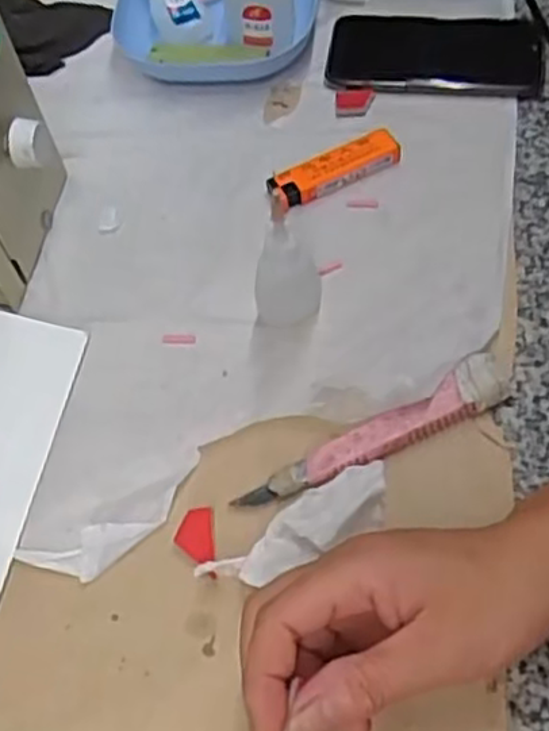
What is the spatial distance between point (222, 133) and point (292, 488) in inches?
9.80

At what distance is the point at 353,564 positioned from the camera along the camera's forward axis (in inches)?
12.31

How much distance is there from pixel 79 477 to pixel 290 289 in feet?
0.473

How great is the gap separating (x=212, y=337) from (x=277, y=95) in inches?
7.49

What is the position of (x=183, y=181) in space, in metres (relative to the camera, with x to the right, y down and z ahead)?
(-0.056, -0.113, 0.508)

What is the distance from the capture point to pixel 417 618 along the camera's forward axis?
1.014 ft

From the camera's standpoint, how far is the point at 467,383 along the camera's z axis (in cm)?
40.9

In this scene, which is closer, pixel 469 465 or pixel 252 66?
pixel 469 465

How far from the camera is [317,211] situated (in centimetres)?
48.8

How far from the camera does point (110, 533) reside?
1.285 feet

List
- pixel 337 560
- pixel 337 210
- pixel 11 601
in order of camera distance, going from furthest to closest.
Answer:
1. pixel 337 210
2. pixel 11 601
3. pixel 337 560

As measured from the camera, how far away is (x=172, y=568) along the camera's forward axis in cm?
39.1

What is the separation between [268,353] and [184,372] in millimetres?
46

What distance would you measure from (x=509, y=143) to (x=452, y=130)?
36mm

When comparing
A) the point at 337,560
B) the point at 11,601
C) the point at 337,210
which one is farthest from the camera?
the point at 337,210

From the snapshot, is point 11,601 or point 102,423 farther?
point 102,423

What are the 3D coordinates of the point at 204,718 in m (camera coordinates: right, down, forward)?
(-0.029, 0.147, 0.359)

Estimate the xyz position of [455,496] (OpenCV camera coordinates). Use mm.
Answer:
(85, 61, 397)

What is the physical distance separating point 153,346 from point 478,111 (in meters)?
0.252

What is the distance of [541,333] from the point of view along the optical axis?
434 mm

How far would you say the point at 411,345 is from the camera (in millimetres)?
431

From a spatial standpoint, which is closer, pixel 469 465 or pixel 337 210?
pixel 469 465

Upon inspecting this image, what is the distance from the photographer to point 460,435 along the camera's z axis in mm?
410
